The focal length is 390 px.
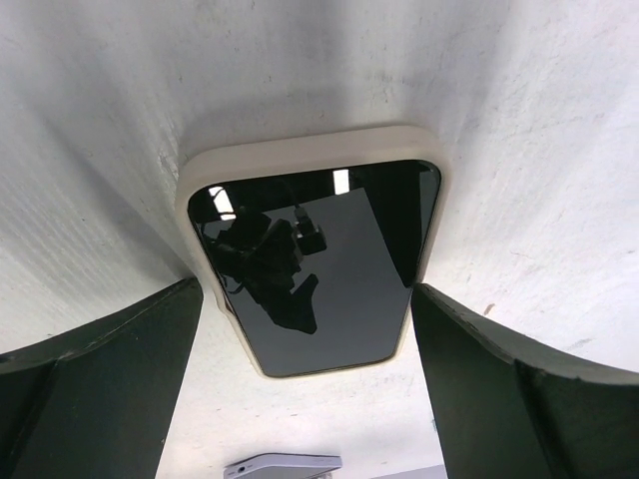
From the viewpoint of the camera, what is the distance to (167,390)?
0.392 feet

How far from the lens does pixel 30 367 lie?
0.066 meters

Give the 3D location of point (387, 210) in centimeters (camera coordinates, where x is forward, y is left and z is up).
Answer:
(11.6, -2.1, 1.0)

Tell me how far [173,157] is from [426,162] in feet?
0.217

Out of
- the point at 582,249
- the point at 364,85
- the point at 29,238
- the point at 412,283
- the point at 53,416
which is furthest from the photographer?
the point at 582,249

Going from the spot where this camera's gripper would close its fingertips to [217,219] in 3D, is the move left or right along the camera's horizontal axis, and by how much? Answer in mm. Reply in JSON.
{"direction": "left", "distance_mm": 23}

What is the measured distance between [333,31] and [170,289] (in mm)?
92

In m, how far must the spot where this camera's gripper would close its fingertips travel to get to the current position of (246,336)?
0.037

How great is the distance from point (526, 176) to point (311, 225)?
0.243 ft

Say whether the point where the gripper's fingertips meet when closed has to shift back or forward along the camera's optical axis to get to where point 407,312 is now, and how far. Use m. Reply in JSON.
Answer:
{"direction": "forward", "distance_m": 0.021}

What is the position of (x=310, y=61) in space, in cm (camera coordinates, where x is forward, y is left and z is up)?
(8.7, 0.2, 4.1)

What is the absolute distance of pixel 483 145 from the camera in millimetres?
115

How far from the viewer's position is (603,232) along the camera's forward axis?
0.541 ft

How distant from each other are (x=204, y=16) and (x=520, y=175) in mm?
105

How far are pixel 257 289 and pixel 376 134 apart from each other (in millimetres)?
68

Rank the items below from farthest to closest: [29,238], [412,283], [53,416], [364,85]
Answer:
[412,283], [29,238], [364,85], [53,416]

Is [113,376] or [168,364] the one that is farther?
[168,364]

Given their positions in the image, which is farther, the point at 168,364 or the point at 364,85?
the point at 168,364

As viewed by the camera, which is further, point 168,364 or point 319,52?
point 168,364

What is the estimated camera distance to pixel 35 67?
79 millimetres

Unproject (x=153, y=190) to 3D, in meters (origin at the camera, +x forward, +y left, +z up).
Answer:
(0.109, 0.046, 0.015)

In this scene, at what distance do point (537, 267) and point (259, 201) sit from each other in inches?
5.57

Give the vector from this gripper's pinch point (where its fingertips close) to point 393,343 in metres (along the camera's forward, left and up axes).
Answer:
(0.045, -0.043, -0.032)

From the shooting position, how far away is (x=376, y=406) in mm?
335

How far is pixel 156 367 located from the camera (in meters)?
0.112

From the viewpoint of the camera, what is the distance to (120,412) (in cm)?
9.2

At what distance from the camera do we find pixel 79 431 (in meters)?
0.077
